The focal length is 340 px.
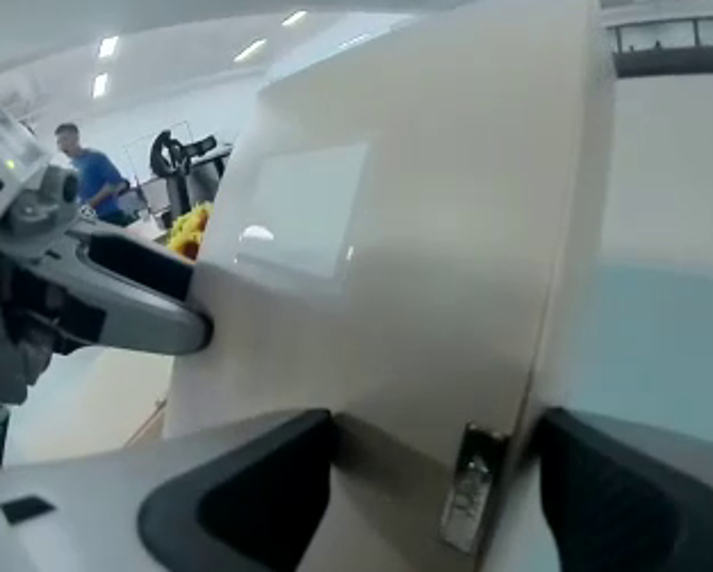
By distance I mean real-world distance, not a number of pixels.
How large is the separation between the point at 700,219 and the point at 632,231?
0.095 m

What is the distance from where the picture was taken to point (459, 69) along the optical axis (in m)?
0.105

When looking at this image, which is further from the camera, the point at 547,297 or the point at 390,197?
the point at 390,197

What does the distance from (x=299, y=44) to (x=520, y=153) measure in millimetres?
7514

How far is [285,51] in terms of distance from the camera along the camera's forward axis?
606.9 centimetres

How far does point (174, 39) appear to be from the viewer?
185.64 inches

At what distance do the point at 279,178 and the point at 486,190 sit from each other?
97 millimetres

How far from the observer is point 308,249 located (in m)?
0.136

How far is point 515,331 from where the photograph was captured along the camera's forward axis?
0.088m

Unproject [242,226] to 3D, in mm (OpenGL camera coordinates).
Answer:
(-56, 28, -167)

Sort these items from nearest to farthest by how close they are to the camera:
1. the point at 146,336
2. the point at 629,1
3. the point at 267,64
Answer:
the point at 146,336
the point at 629,1
the point at 267,64

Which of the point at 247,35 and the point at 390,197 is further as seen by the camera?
the point at 247,35

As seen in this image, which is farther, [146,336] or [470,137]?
[146,336]

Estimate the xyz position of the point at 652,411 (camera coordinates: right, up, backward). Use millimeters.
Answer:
(242, -118, -218)

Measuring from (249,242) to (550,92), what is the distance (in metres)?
0.140

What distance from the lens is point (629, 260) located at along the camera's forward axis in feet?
1.239

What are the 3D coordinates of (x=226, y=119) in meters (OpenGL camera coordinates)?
(-2.713, 3.212, -6.366)

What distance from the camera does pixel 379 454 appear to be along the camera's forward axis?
110mm

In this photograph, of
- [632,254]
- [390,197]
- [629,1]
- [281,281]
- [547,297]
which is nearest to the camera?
[547,297]

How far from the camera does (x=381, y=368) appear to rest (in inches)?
4.42

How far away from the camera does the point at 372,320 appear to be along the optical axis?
0.116m

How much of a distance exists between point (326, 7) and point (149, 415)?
4.135 m

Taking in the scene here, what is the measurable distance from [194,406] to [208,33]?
22.414 feet
